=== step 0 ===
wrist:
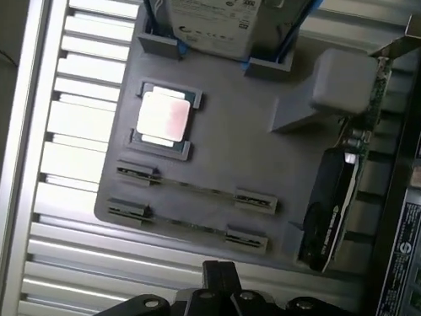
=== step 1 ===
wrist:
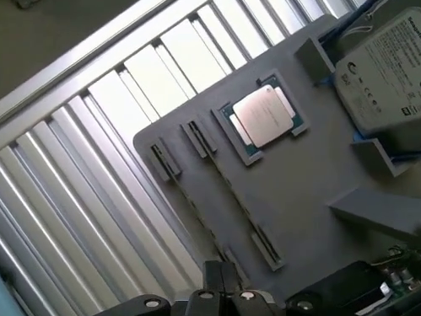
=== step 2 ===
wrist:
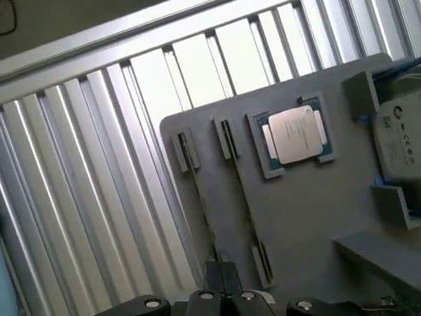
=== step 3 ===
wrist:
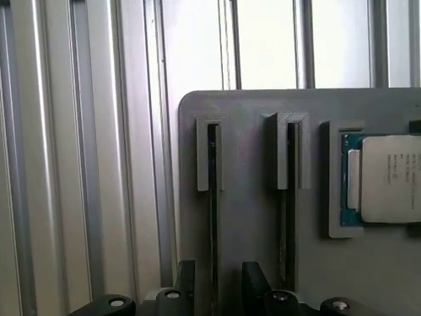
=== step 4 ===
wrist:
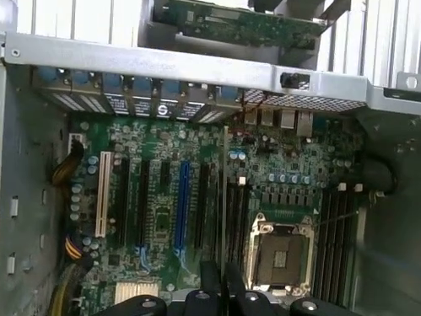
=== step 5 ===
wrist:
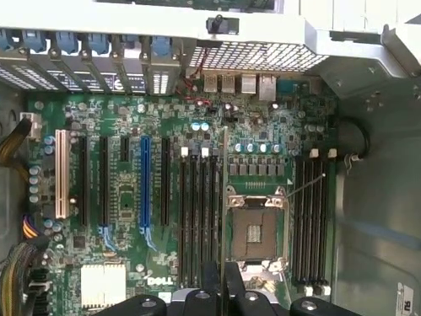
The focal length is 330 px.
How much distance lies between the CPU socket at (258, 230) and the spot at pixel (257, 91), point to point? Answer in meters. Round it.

0.15 meters

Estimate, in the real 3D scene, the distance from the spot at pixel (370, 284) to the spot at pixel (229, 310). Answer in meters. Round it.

0.27 meters

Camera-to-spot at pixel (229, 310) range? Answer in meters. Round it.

0.11 meters

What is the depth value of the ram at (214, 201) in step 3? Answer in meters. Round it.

0.16 meters

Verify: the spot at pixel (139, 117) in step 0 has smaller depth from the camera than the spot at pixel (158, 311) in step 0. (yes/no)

no

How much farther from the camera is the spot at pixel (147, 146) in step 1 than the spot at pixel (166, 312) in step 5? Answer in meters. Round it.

0.17 meters

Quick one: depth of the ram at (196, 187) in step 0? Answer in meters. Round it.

0.31 meters

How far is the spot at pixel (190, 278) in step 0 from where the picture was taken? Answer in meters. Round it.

0.31 meters

